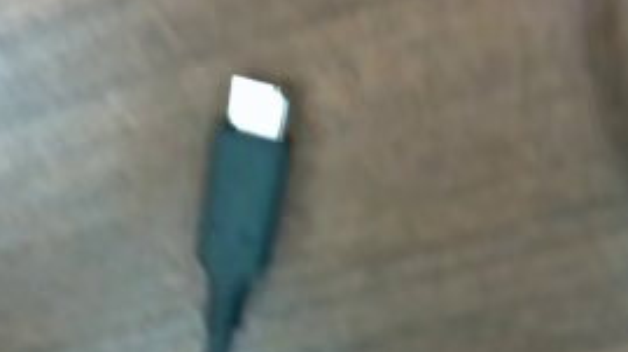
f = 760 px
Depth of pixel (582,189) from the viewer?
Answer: 11.8 cm
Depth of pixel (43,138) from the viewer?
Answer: 12.0 cm
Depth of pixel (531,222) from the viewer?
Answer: 12.0 cm
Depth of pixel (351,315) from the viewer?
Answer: 12.6 cm
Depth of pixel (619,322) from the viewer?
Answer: 12.4 cm
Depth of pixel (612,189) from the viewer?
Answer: 11.7 cm
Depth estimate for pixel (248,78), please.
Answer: 11.5 cm
